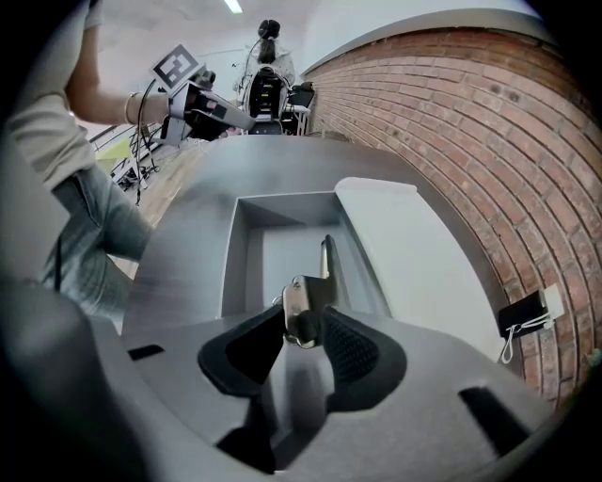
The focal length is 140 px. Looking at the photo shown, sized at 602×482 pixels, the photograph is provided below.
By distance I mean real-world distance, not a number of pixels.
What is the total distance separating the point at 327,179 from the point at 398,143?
2.005ft

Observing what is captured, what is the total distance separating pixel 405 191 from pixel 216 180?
1.152 feet

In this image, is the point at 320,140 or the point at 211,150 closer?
the point at 211,150

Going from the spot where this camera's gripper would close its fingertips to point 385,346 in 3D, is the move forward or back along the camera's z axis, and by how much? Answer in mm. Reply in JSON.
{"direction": "back", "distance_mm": 59}

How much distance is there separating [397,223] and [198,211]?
29.3 centimetres

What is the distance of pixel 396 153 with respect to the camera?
1.942 ft

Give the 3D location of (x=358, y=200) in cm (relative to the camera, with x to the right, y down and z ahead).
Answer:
(6.0, -4.0, 14.5)

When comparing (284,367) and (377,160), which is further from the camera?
(377,160)

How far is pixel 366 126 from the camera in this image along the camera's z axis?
0.79m

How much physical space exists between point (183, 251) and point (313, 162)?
35.4cm

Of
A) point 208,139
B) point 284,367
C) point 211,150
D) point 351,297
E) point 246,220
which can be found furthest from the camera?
point 211,150

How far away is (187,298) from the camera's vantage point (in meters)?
0.13

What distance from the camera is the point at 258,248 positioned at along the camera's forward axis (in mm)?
181

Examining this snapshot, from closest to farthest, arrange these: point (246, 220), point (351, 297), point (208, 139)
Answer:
point (351, 297), point (246, 220), point (208, 139)

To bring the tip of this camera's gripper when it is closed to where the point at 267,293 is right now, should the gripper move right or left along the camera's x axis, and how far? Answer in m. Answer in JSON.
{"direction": "left", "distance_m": 0.032}

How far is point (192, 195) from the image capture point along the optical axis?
0.772ft

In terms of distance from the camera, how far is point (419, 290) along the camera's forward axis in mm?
89

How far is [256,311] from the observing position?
136mm

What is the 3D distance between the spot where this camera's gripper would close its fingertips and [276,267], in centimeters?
6.8

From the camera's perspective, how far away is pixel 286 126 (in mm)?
2088

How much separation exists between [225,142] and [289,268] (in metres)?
0.52

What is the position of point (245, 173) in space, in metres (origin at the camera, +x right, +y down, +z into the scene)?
(-0.131, -0.143, 0.292)

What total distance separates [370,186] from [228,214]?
213 mm

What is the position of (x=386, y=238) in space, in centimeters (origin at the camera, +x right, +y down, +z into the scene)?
(7.5, 0.1, 11.7)

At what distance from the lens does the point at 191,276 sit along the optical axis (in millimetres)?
150

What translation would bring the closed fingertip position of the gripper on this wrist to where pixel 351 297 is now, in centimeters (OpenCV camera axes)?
(6.3, 1.7, 4.5)

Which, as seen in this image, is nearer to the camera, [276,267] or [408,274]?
[408,274]
